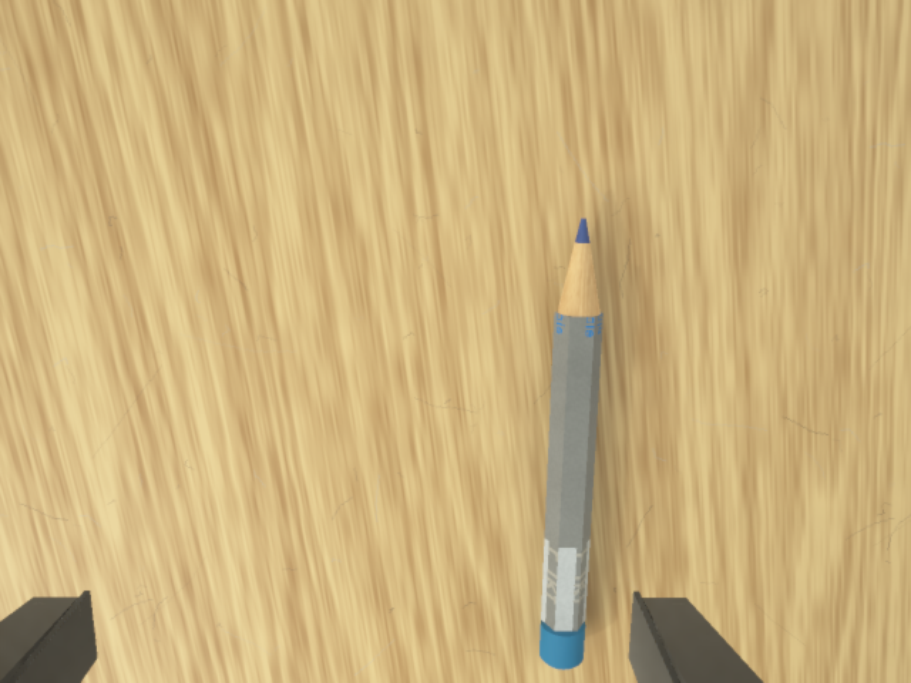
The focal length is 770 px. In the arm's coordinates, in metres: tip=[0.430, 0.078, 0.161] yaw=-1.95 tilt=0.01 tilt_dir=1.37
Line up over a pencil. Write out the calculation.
Pencil: pixel (571, 460)
Where the gripper would land: (405, 413)
Offset right in the picture ≈ 0.038 m
Offset up in the picture ≈ -0.006 m
Picture right, in the arm's axes = (cos(yaw), sin(yaw)) = (cos(-1.95), sin(-1.95)) = (-0.370, -0.929)
Picture up, in the arm's axes = (-sin(yaw), cos(yaw)) = (0.929, -0.370)
Move = offset right · picture right + offset up · picture up = 0.038 · (-0.370, -0.929) + (-0.006) · (0.929, -0.370) = (-0.020, -0.033) m
New position = tip + move = (0.430, 0.078) + (-0.020, -0.033) = (0.410, 0.045) m
Length of the move = √((-0.020)² + (-0.033)²) = 0.039 m
Lined up already (within 0.02 m)? 0.039 ≥ 0.02, so no
